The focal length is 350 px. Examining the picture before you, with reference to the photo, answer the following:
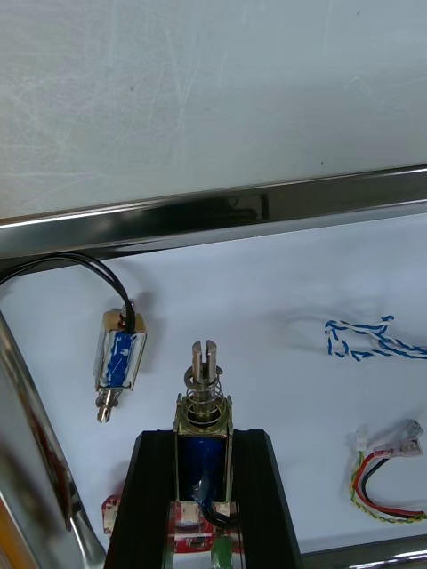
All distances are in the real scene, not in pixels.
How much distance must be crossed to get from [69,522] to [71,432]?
0.186ft

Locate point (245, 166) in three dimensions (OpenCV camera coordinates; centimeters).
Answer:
(1.5, -4.0, 12.9)

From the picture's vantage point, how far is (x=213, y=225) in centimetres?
10.8

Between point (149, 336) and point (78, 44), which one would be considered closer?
point (78, 44)

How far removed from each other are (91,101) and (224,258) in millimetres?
73

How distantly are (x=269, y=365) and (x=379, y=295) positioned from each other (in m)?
0.058

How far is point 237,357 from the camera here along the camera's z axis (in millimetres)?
158

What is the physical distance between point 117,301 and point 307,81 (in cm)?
10.8

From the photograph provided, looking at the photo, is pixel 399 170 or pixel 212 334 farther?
pixel 212 334

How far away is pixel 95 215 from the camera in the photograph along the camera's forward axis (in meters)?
0.105

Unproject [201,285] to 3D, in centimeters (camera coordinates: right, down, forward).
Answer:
(-0.1, 0.4, 14.4)

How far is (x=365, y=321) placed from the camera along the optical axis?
0.513 ft

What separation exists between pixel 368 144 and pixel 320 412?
126 millimetres

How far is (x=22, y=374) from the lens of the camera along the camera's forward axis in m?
0.150

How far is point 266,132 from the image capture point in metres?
0.126

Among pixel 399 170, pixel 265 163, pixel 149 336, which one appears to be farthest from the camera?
pixel 149 336

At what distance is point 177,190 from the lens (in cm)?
13.1

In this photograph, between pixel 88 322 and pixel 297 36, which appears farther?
pixel 88 322

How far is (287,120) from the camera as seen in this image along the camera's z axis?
12.5 centimetres

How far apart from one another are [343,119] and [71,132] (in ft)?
0.319

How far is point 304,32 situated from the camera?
0.115 m

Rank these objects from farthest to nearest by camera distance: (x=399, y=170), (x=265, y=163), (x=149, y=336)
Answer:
(x=149, y=336), (x=265, y=163), (x=399, y=170)

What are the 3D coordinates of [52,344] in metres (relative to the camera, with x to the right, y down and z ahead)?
(-0.065, 0.029, 0.147)
